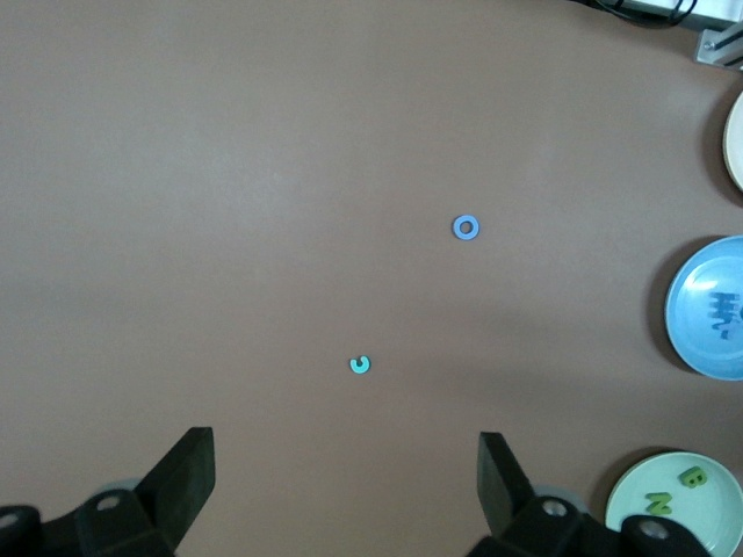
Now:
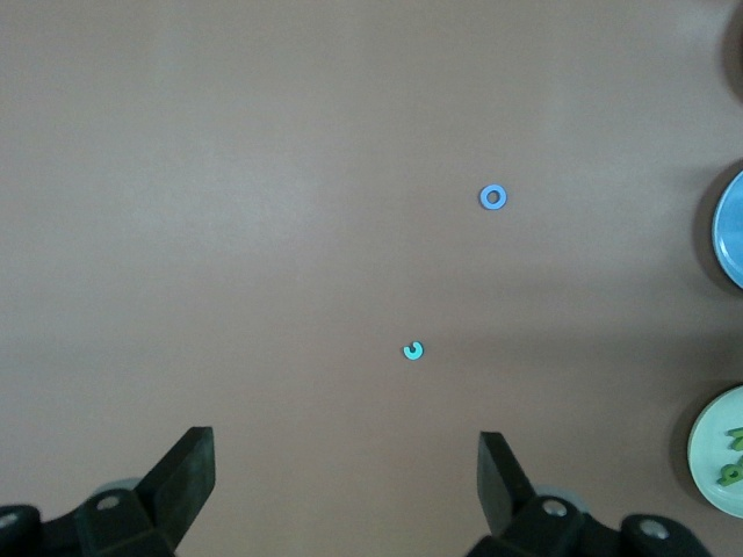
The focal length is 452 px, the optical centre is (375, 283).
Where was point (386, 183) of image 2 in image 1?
[363, 193]
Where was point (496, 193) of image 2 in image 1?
[469, 224]
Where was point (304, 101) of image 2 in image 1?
[297, 95]
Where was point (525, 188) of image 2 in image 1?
[498, 224]
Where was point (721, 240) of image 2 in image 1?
[673, 310]
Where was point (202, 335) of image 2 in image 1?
[147, 311]
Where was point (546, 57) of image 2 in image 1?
[541, 101]
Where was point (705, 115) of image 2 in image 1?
[678, 188]
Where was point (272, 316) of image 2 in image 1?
[223, 304]
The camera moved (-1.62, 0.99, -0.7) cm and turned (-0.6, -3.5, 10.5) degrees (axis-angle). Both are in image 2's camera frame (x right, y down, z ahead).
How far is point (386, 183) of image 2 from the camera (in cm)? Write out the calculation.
Same point in image 1: (363, 193)
Lens distortion: small
Corrected for the turn = (363, 193) rotated by (0.6, 3.5, -10.5) degrees = (374, 189)
Shift in x = 374 - 386 = -12 px
Pixels from centre = 374 - 375 = -1 px
Depth = (focal length * move right - pixels from centre * move ahead) / shift = (452 * (-1.62) - (-1) * (-0.7)) / (-12) = (-732.24 - 0.7) / (-12) = -732.94 / (-12) = 61.1 cm
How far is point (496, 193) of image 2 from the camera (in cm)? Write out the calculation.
Same point in image 1: (469, 224)
Lens distortion: small
Corrected for the turn = (469, 224) rotated by (0.6, 3.5, -10.5) degrees = (485, 199)
Shift in x = 485 - 496 = -11 px
Pixels from centre = 485 - 375 = 110 px
Depth = (focal length * move right - pixels from centre * move ahead) / shift = (452 * (-1.62) - 110 * (-0.7)) / (-11) = (-732.24 - (-77)) / (-11) = -655.24 / (-11) = 59.6 cm
